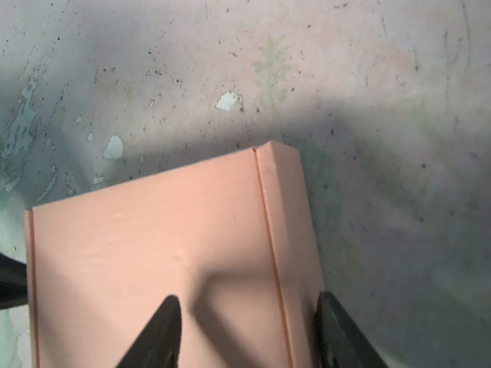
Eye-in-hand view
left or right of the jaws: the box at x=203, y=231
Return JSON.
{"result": "left"}

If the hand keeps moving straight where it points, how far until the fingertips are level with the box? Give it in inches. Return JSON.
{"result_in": 0.7}

